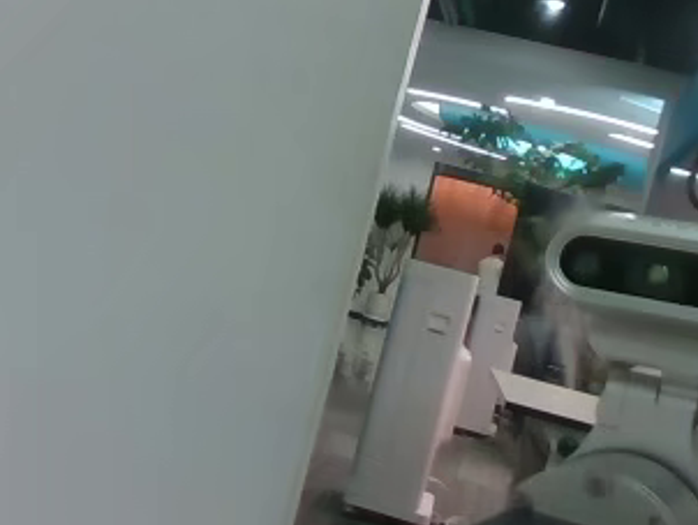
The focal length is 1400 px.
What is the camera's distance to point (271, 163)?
0.784 metres

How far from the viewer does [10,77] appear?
805 mm

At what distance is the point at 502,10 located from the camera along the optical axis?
5112 mm

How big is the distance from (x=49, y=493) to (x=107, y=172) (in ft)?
0.618

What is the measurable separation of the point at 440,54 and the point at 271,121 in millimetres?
4375

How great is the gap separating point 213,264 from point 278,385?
0.252 feet

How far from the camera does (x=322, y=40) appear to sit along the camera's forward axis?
2.547 ft

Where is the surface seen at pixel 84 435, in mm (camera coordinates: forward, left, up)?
(806, 152, -100)

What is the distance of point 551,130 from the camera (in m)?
5.079

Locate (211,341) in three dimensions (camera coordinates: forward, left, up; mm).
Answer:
(796, 78, -45)

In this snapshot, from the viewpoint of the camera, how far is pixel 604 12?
508.1 centimetres

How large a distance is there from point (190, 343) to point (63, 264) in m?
0.088

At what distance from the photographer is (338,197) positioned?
2.559 ft

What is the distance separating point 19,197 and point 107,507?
7.32 inches

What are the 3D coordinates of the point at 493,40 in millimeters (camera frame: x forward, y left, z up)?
(5095, -516, 799)

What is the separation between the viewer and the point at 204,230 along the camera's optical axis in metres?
0.795

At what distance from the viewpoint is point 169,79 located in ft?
2.598
